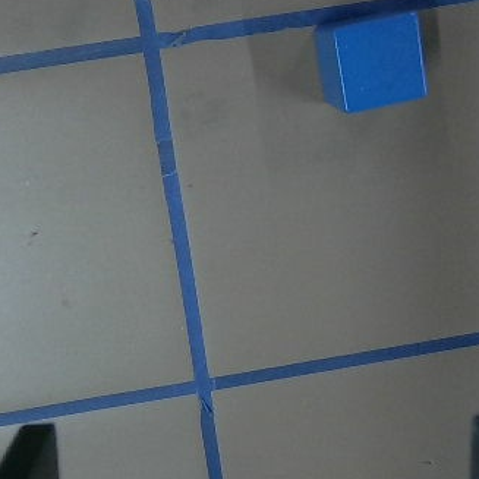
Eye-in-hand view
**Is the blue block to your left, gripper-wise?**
No

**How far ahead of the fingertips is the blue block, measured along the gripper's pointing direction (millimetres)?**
232 millimetres

